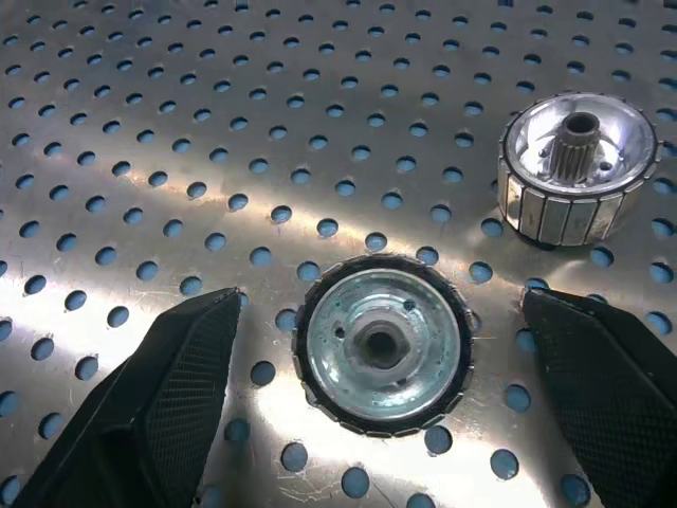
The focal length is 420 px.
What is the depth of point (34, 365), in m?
0.11
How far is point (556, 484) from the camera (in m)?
0.09
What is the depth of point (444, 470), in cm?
9.4
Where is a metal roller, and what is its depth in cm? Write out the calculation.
Position in the image: (579, 153)
Opposite edges: (578, 93), (578, 245)
Span in pixels = 245 - 93 = 152 px
Real span ≈ 4.0 cm
Distance = focal length * real span / span in pixels = 420 * 4.0 / 152 = 11.1 cm
